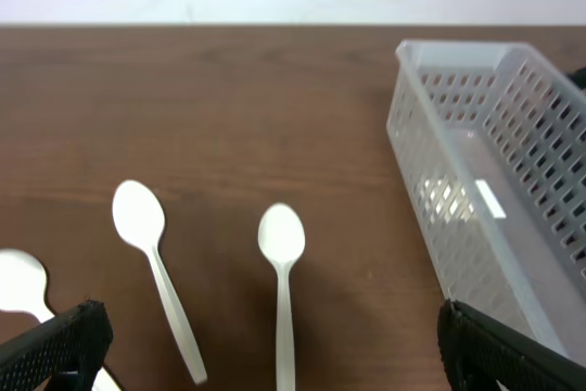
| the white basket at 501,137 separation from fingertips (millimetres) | 359 |
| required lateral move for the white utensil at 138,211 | left |
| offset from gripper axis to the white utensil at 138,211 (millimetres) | 107 left, 66 down |
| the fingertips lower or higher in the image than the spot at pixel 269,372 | higher |
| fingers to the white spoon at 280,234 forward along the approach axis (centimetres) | 17.2 |
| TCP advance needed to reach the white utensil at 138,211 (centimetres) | 18.3 |
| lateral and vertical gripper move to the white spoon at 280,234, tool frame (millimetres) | 9 right, 80 down |
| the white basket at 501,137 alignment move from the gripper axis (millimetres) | 233 right, 29 down |
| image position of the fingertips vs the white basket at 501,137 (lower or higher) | lower |
